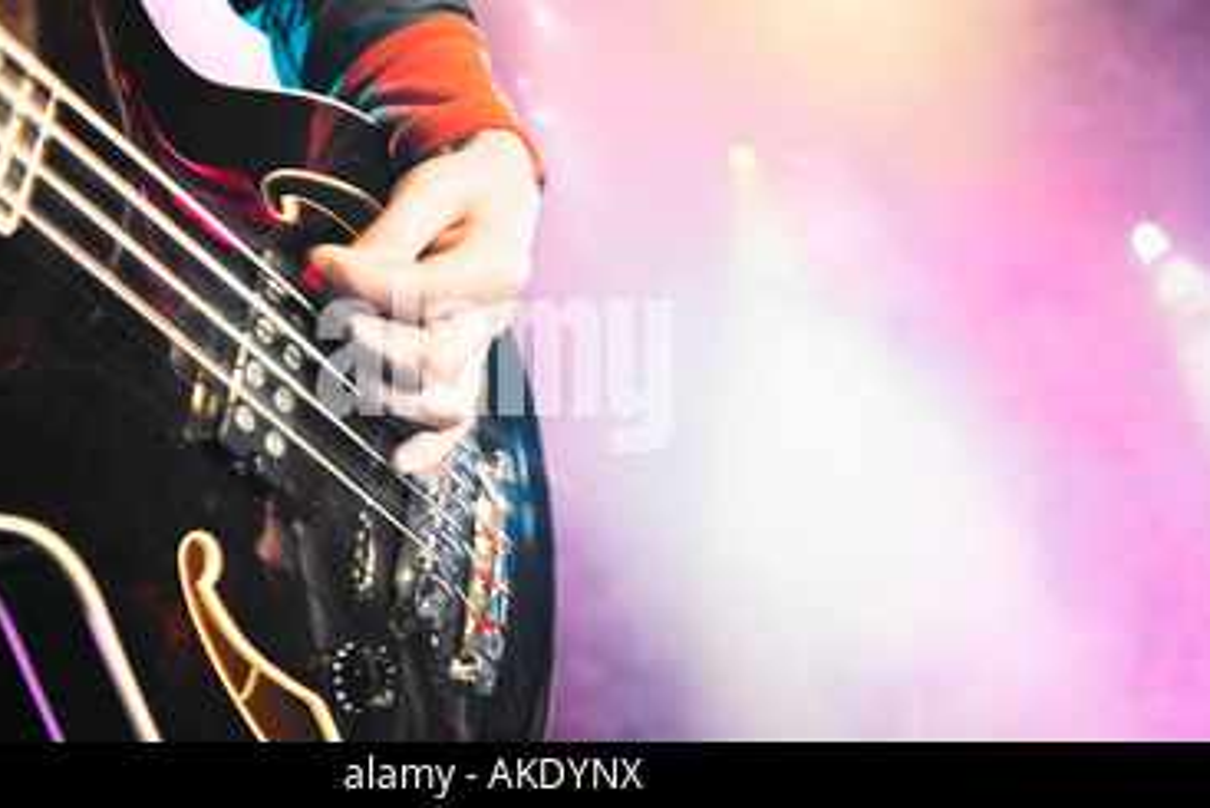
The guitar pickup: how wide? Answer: approx. 1.3 inches
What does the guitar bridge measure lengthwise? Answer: approx. 3.5 inches
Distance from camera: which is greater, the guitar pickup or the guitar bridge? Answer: the guitar bridge
